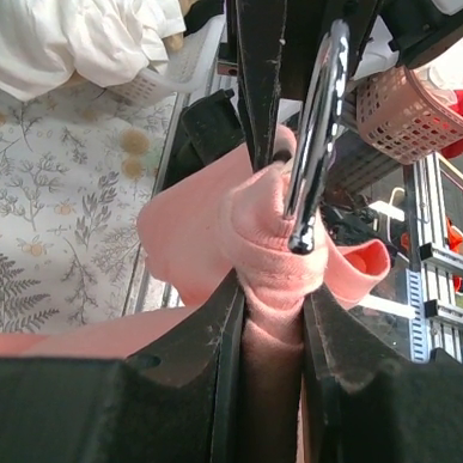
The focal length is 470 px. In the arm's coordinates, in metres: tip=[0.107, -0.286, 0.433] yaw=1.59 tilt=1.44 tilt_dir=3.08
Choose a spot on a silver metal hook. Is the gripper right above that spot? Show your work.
Silver metal hook: at (305, 172)
Where the gripper would land: (39, 413)
Gap right in the picture ≈ -0.018 m (measured parallel to the ground, though from here the point appears right of the landing spot)
Gap up in the picture ≈ 0.004 m
Picture right, in the arm's axes = (cos(yaw), sin(yaw)) = (cos(1.59), sin(1.59)) = (-0.019, 1.000)
Picture up, in the arm's axes = (-sin(yaw), cos(yaw)) = (-1.000, -0.019)
Move = gap right × picture right + gap up × picture up = -0.018 × (-0.019, 1.000) + 0.004 × (-1.000, -0.019) = (-0.004, -0.018) m
Target = tip + move = (0.107, -0.286) + (-0.004, -0.018) = (0.103, -0.304) m
Length of the move = √((-0.004)² + (-0.018)²) = 0.018 m
Lined up (within 0.02 m)? 0.018 < 0.02, so yes
